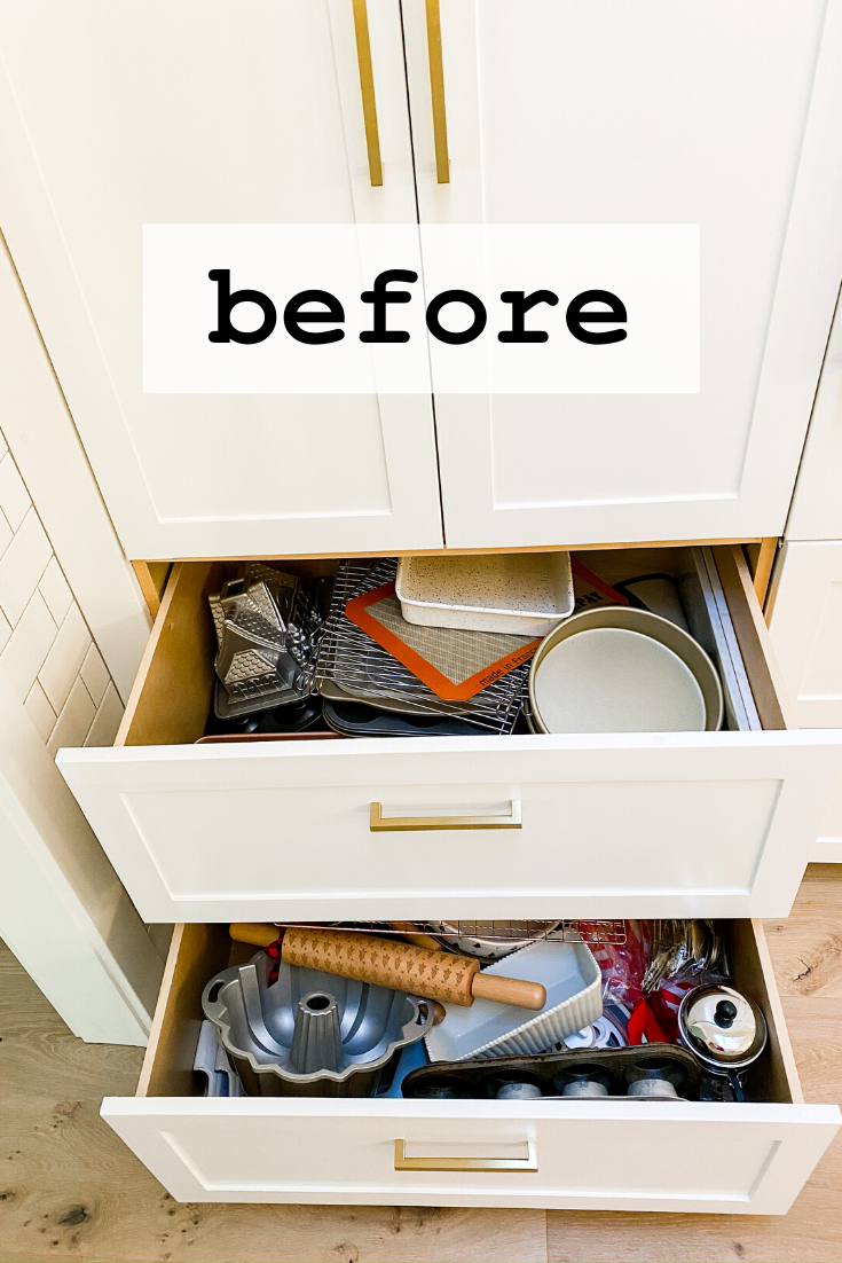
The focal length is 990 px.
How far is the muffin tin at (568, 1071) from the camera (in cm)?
104.8
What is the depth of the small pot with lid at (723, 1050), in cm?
107.1
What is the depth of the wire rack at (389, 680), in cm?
116.0
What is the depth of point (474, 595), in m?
1.193
